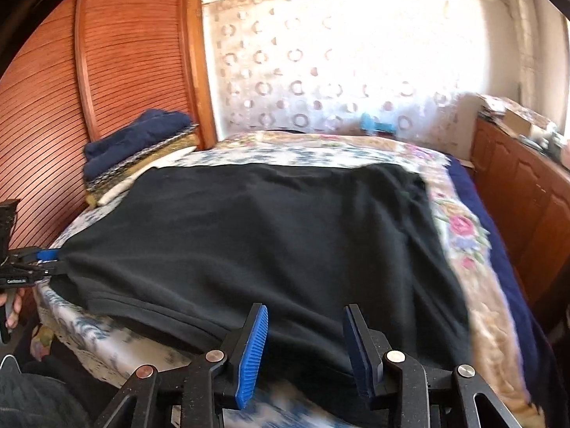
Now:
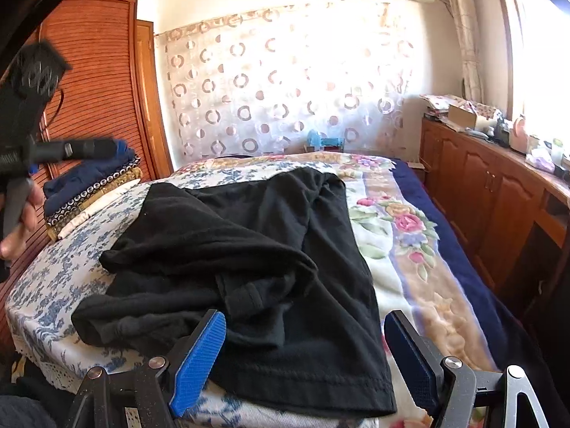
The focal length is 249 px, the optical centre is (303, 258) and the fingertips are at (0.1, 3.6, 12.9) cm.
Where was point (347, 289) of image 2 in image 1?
[445, 305]
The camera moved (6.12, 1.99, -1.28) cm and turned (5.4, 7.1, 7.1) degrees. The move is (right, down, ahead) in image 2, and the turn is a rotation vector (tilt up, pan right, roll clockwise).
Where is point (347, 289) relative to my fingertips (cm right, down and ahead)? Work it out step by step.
Match in image 1: (445, 305)
Lens distortion: too large to triangulate
Depth by eye ~ 19.0 cm
Right of the camera ~ 3.5 cm
Down from the camera ~ 2.5 cm
From the fingertips = (right, down, depth) - fingertips = (3.5, 2.5, 19.0) - (0.1, 3.6, 12.9) = (3.4, -1.1, 6.1) cm
Between the fingers? no
